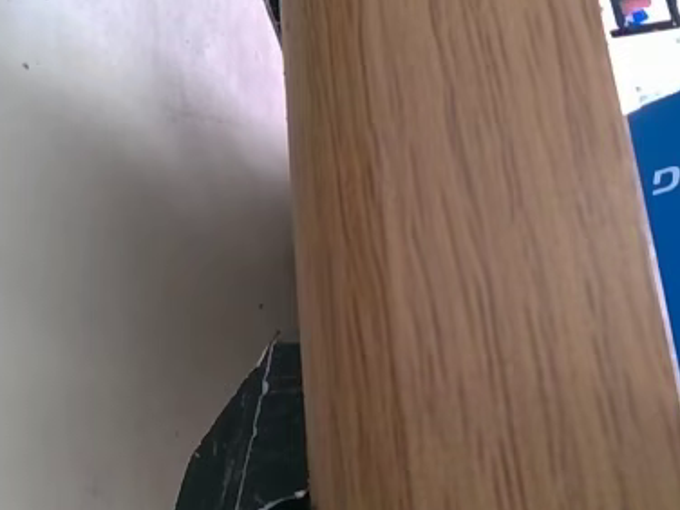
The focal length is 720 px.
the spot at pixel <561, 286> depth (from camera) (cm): 5.9
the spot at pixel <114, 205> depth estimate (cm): 15.1
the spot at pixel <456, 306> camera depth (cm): 5.9
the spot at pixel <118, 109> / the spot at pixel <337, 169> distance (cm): 10.8
